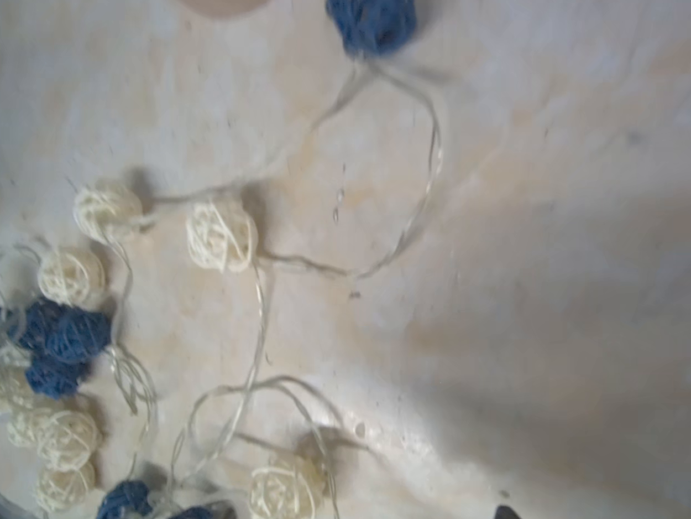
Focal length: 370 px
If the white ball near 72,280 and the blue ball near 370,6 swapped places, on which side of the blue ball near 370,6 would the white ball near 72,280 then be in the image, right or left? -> right
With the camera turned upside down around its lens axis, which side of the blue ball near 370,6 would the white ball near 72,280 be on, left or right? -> right
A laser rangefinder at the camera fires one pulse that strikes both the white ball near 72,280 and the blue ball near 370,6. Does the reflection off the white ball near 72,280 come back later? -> yes
